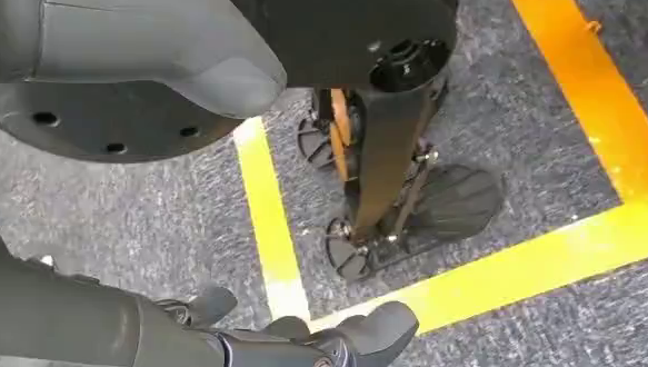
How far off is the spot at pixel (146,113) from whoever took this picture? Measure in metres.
0.192 metres
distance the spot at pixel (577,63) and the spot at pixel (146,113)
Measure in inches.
23.8 inches
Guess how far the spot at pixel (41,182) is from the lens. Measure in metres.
1.092 metres
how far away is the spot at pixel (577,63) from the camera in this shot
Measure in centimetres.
63.5 centimetres
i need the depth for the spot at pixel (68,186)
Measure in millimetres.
1042 millimetres
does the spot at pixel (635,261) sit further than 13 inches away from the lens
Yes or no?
Yes
